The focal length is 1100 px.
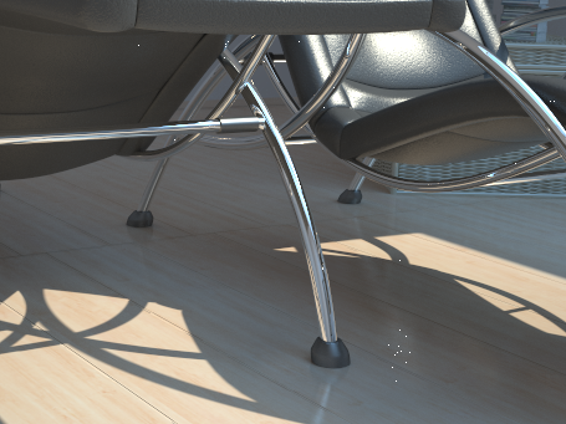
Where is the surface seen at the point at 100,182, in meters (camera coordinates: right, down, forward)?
(-0.61, -0.10, 3.65)

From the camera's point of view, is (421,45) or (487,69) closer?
(487,69)

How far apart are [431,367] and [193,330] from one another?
1.58ft

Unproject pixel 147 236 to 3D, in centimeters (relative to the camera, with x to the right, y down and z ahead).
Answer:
(-37, 7, 296)

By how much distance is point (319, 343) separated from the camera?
2066 millimetres

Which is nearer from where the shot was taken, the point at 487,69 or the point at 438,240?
the point at 487,69

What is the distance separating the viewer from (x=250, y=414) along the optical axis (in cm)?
182

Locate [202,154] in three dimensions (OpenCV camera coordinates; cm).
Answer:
(-31, -22, 428)

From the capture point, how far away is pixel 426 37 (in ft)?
9.15

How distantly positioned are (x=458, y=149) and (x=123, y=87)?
0.74 m

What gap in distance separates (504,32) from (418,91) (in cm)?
39

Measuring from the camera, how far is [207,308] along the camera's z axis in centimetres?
236

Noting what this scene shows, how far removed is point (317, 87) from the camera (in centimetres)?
246

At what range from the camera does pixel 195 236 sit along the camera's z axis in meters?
2.98

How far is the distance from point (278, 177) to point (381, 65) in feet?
4.20

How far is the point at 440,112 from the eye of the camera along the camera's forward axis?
2.13 metres

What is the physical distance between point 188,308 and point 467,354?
23.5 inches

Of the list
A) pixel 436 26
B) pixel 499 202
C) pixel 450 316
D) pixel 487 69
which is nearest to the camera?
pixel 436 26

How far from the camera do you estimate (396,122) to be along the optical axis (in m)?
2.23

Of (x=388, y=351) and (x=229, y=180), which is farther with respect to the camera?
(x=229, y=180)

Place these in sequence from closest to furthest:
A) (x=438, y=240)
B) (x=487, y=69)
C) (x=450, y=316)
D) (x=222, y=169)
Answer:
(x=487, y=69)
(x=450, y=316)
(x=438, y=240)
(x=222, y=169)

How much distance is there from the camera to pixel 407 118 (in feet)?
7.24

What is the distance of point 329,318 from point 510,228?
4.43 ft
